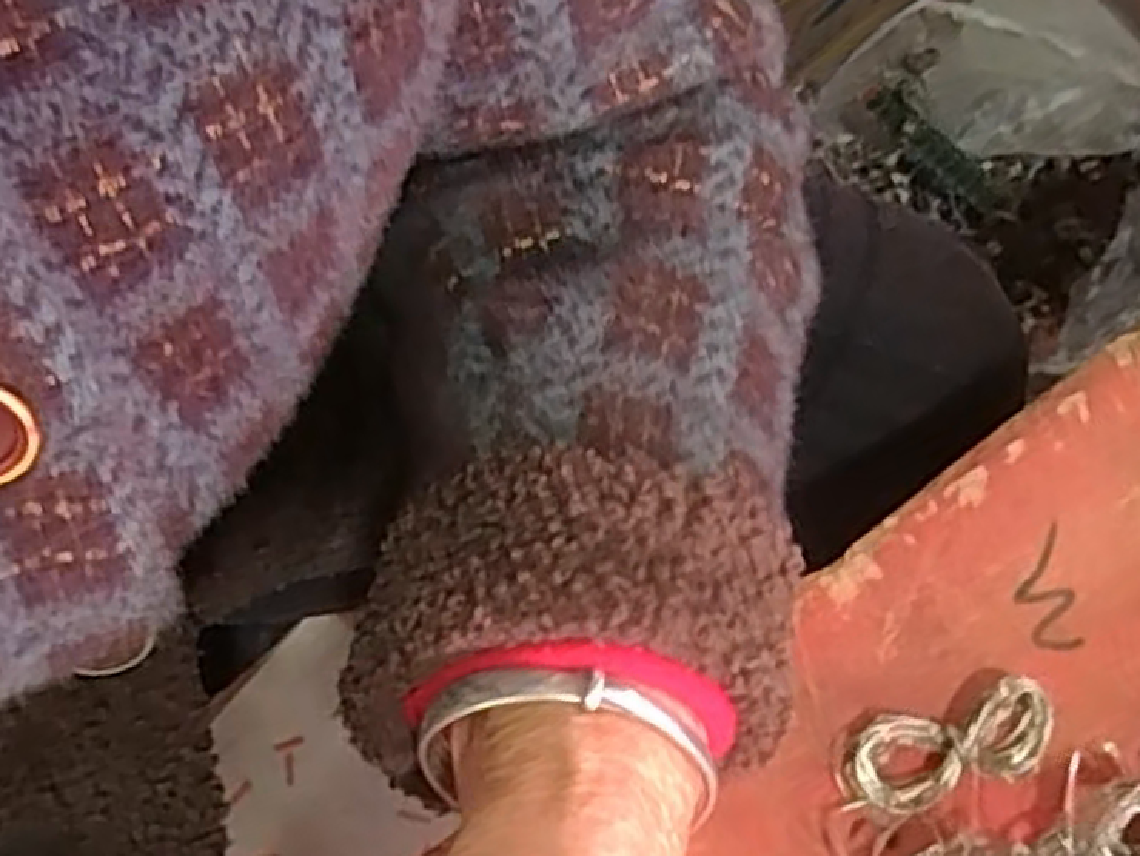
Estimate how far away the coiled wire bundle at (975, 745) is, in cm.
26.0
